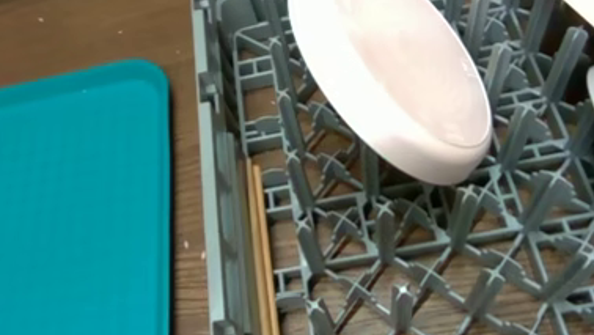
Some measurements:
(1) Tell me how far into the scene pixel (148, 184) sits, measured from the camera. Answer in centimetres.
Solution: 46.9cm
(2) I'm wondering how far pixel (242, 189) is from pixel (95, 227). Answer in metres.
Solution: 0.158m
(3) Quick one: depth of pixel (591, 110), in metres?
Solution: 0.349m
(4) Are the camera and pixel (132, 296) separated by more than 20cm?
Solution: Yes
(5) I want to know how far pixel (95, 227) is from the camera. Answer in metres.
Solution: 0.456m
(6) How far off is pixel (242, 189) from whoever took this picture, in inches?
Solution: 15.6in
